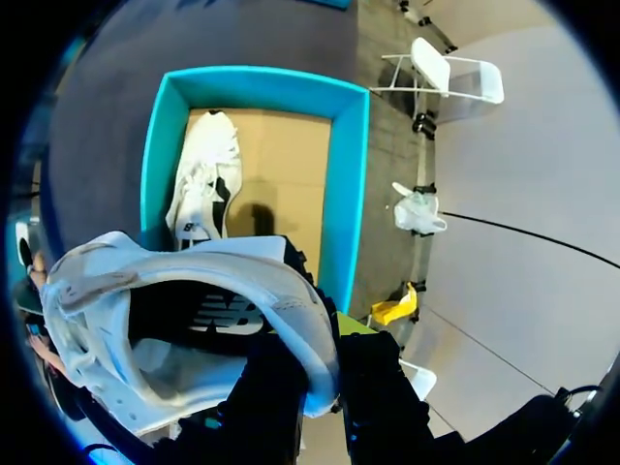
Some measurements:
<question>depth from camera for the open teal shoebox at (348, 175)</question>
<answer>30.3 centimeters.</answer>
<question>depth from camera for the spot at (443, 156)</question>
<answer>123.7 centimeters.</answer>
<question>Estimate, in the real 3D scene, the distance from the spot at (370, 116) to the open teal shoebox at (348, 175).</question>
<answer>117.7 centimeters.</answer>
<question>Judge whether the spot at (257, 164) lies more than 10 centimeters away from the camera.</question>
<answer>Yep.</answer>
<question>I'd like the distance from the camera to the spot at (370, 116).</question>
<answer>118.5 centimeters.</answer>
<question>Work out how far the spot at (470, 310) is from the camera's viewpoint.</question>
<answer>109.4 centimeters.</answer>
